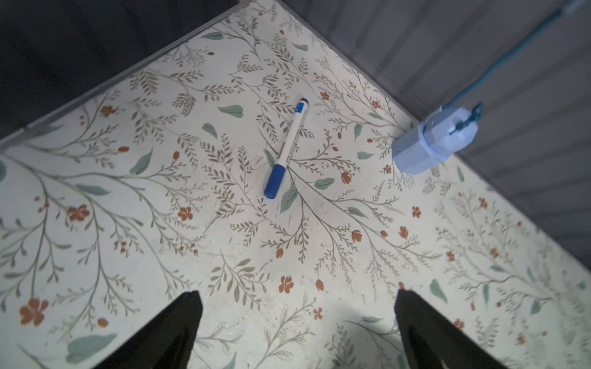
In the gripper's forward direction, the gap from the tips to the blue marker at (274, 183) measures 15.3 centimeters.
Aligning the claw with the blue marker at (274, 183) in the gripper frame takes 2.4 centimeters left and 2.0 centimeters down.
